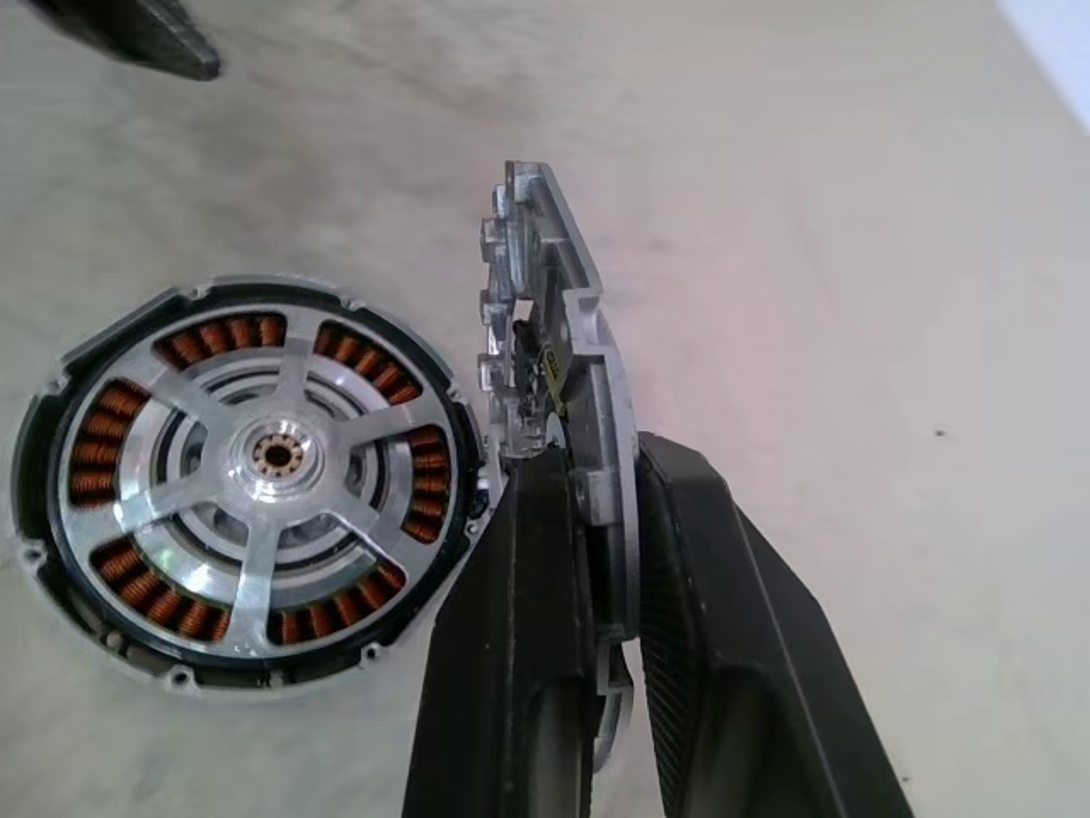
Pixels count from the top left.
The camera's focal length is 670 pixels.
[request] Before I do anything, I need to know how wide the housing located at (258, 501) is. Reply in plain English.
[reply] Close to 98 mm.
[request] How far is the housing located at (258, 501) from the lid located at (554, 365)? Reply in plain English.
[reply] Around 88 mm.
